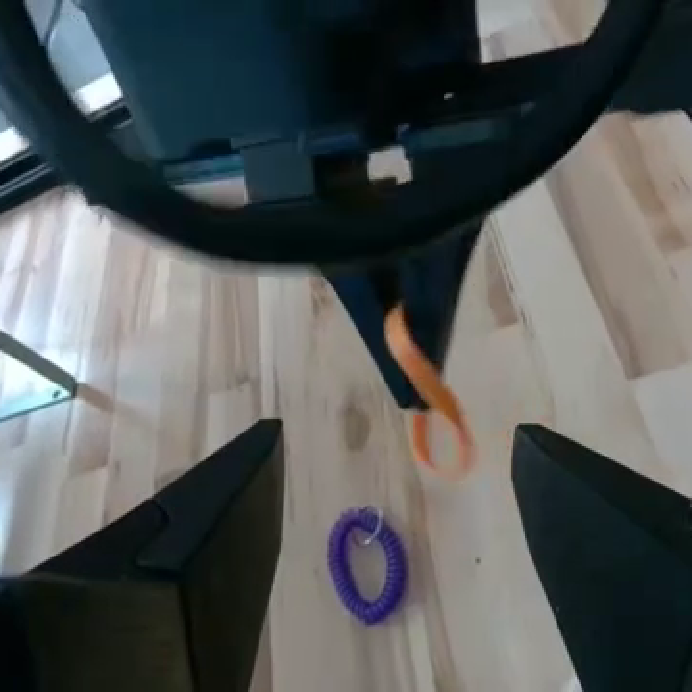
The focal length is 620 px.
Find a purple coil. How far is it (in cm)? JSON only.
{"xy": [364, 519], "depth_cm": 34.7}
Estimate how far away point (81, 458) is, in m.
0.47
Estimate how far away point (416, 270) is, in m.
0.17
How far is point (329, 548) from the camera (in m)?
0.35
